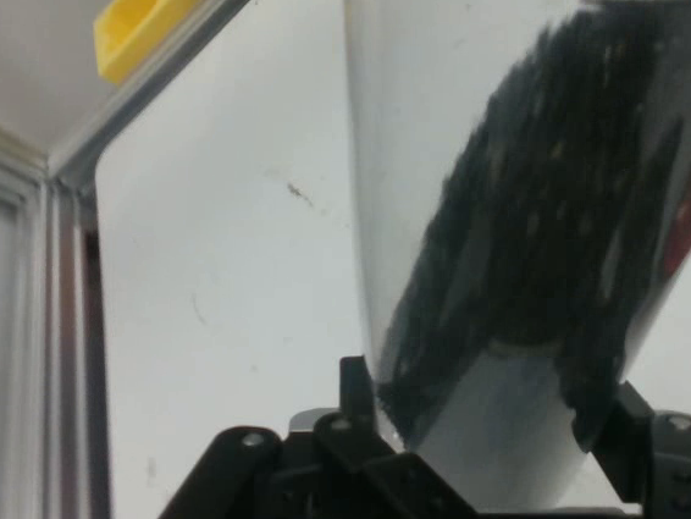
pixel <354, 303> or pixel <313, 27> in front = pixel <354, 303>
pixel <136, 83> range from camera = 92 centimeters
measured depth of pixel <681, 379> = 32 centimeters
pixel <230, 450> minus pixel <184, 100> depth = -62 centimeters
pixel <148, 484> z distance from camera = 52 centimeters
